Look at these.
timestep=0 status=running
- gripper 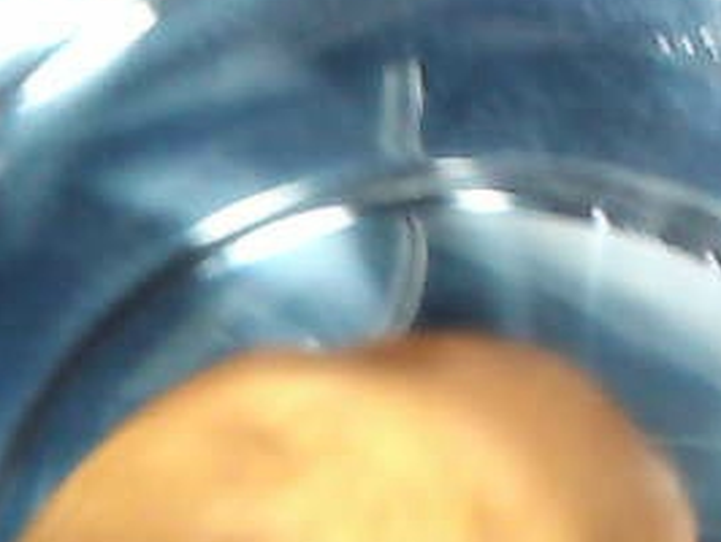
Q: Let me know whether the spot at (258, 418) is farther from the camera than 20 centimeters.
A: No
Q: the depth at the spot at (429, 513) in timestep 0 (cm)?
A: Its depth is about 9.4 centimeters.
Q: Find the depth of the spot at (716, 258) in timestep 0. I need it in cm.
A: That's 14.1 centimeters.
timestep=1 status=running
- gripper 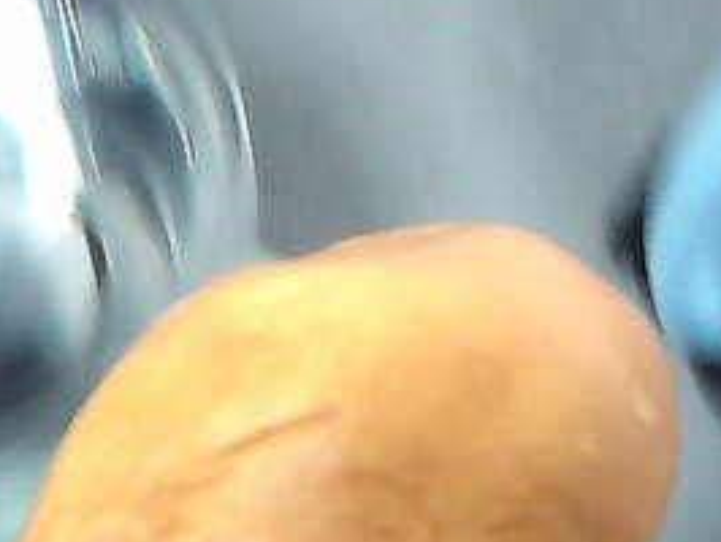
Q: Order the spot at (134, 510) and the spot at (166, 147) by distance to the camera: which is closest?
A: The spot at (134, 510), by the look of it.
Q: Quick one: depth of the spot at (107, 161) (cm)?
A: It's 45.8 centimeters away.
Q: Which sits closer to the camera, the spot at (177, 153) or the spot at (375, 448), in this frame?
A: Closer: the spot at (375, 448)
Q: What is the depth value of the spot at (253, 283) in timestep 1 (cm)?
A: The camera is 9.7 centimeters from the spot at (253, 283) in timestep 1.
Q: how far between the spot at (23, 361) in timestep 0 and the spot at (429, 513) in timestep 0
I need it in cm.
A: Straight line: 7.5 centimeters.
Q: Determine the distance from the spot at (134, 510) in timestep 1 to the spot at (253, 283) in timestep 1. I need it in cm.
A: Approximately 2.2 centimeters.
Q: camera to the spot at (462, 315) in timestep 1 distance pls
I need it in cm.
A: 9.2 centimeters or so.
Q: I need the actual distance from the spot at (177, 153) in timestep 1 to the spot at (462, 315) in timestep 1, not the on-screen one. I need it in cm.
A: Roughly 32.5 centimeters.
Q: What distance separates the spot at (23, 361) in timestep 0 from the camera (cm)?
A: The depth is 15.1 centimeters.
